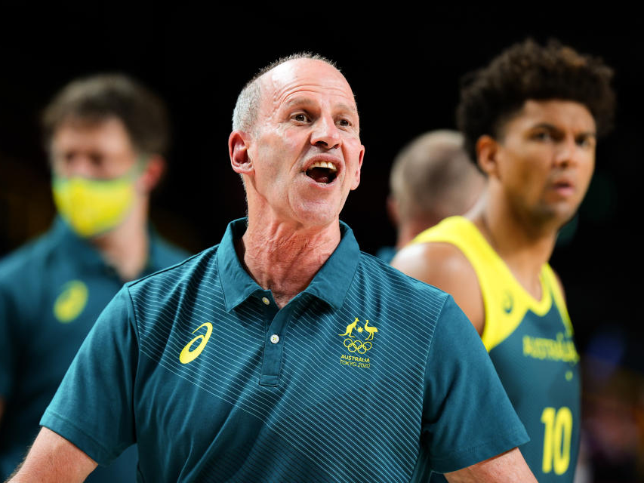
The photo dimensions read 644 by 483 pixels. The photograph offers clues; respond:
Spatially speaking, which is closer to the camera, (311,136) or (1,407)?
(311,136)

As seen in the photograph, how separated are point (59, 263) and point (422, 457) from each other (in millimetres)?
3986

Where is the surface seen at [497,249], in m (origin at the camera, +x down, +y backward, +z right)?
(0.03, -5.83, 0.62)

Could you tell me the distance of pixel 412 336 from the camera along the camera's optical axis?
3.77 m

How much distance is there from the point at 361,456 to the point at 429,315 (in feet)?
1.26

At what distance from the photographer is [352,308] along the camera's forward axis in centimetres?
391

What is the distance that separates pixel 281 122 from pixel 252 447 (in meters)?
0.84

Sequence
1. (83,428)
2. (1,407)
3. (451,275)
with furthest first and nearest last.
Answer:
(1,407) → (451,275) → (83,428)

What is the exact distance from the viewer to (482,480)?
3640mm

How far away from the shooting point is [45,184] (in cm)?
1960

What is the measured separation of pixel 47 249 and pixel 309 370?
4116mm

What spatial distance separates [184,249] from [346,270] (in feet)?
58.7

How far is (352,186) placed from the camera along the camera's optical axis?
13.6 feet

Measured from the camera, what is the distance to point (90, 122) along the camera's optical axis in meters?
7.79

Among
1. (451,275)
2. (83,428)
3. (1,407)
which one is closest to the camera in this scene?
(83,428)

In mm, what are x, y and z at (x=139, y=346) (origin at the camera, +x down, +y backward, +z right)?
(244, -3819, -423)

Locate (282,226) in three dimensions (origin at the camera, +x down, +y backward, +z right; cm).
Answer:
(-4, -405, -10)

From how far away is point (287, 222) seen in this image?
4019mm

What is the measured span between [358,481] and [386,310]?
46 centimetres

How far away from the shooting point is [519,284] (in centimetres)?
569

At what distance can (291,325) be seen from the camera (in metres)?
3.83

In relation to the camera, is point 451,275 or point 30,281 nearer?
point 451,275

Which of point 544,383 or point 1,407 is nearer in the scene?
point 544,383
